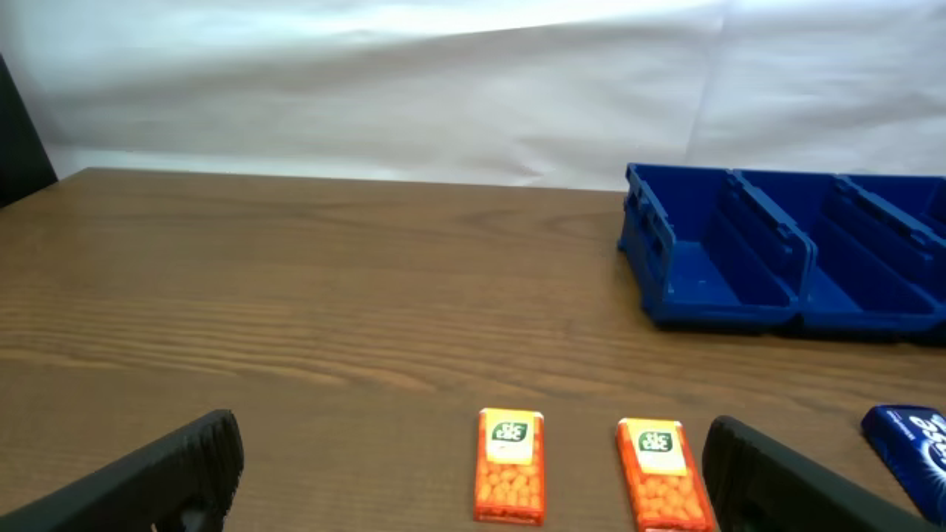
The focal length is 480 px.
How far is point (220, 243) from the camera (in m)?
0.477
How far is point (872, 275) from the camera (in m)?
0.385
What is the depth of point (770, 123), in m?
0.521
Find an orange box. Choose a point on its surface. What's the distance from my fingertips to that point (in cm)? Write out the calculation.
Where the fingertips would meet: at (463, 444), depth ≈ 9.6 cm
Orange box: at (510, 455), depth ≈ 26.8 cm
Ahead = object depth − fingertip depth = 26.8 − 9.6 = 17.2 cm
Right of the fingertips ≈ 2.7 cm
Down from the fingertips ≈ 7.0 cm
Straight-line distance = √(ahead² + right² + down²) = √(17.2² + 2.7² + 7.0²) = 18.8 cm
